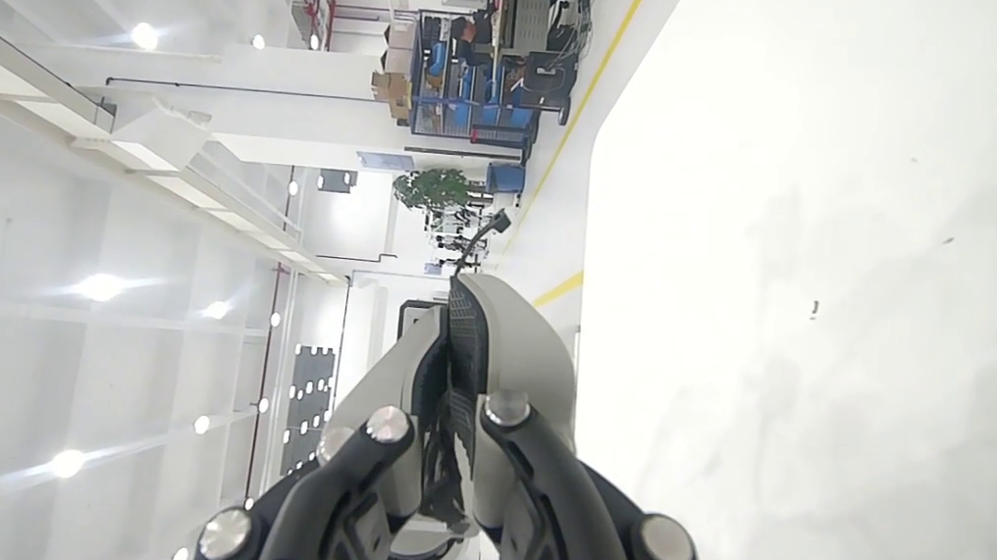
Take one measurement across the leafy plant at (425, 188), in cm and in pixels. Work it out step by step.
Physical size ≈ 101.6 cm
Opposite edges: (393, 188), (468, 188)
Apparent size = 468 - 393 = 75 px
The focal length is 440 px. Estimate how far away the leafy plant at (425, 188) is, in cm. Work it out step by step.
Distance = focal length · physical size / apparent size = 440 · 101.6 / 75 = 596.1 cm
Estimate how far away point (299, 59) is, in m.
5.133
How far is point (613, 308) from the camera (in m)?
0.588
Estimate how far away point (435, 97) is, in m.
4.572
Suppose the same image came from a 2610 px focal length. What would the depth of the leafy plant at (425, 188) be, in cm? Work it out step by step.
Distance = focal length · physical size / apparent size = 2610 · 101.6 / 75 = 3535.7 cm
